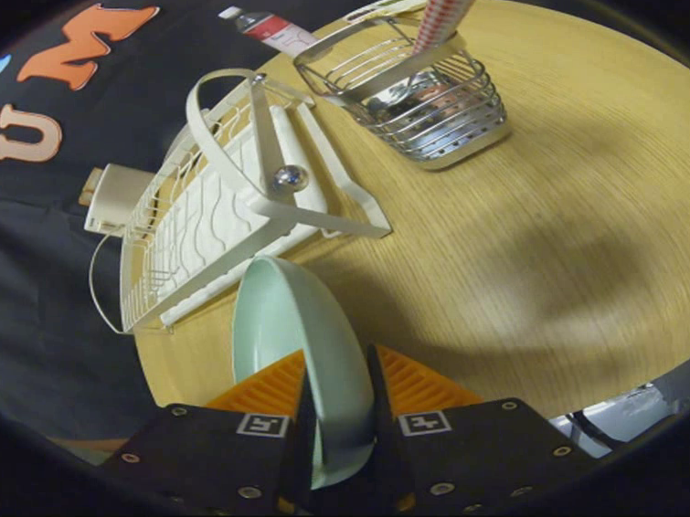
Input: Depth check: is the dish rack near column 224, row 199 in front of the bench near column 562, row 210 from the camera's point of view?
Output: No.
Input: nearer the camera? pixel column 538, row 213 or pixel column 589, row 261
Output: Pixel column 589, row 261.
Input: Check whether the distance from the camera to pixel column 202, row 244 is below 800 mm.
Output: Yes.
Input: Compute the depth of pixel column 290, row 381 in camera coordinates.
Output: 108 mm.
Input: Find the real distance, not the image one, between pixel column 290, row 381 and the dish rack near column 224, row 199.
Output: 299 mm.
Input: Find the depth of pixel column 257, row 311.
Output: 237 mm.
